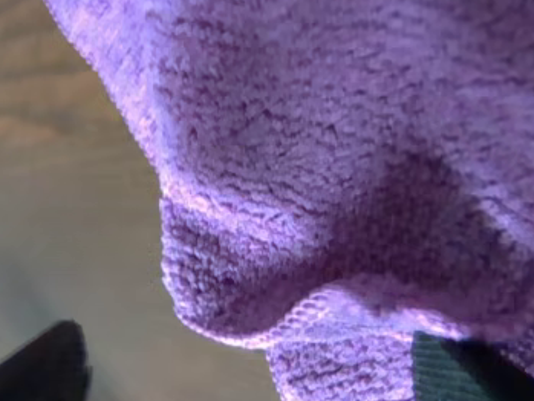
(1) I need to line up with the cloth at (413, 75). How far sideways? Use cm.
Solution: Looks like 2.8 cm to the right.
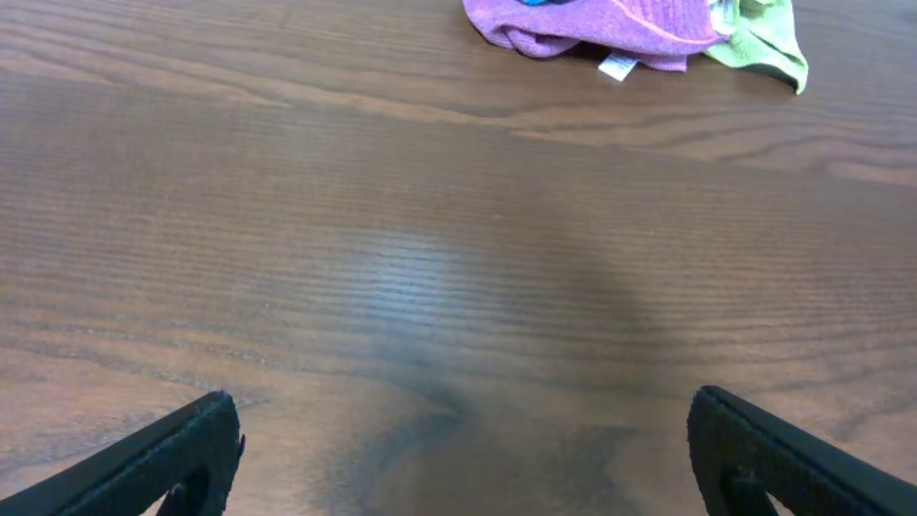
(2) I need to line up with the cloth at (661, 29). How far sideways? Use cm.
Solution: Looks like 14.5 cm to the right.
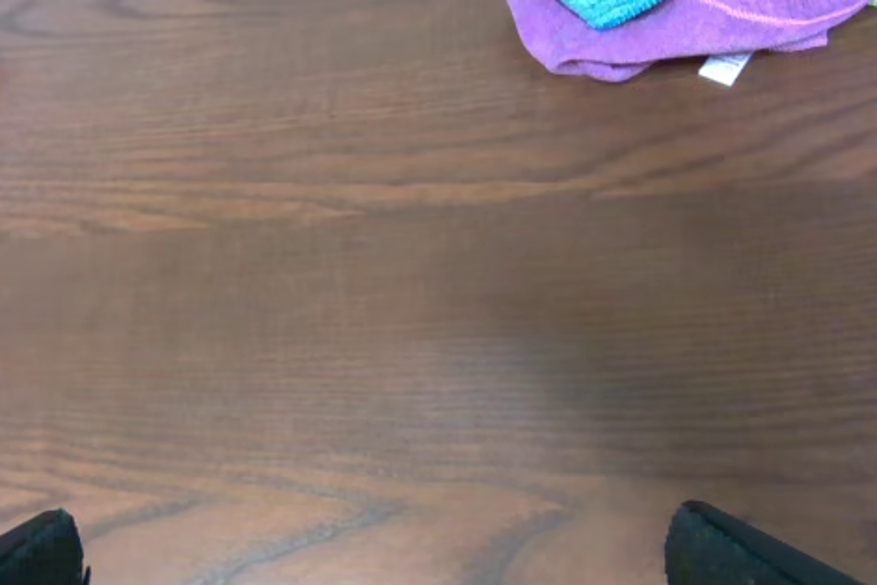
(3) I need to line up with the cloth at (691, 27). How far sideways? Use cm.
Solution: Looks like 18.4 cm to the right.
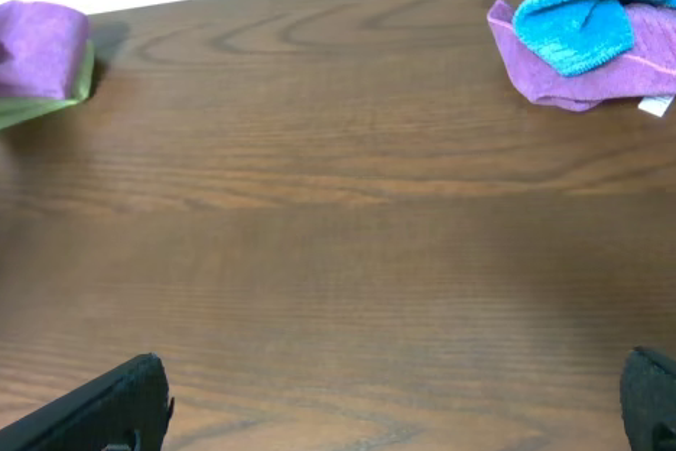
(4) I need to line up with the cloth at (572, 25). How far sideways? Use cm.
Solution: Looks like 14.9 cm to the right.
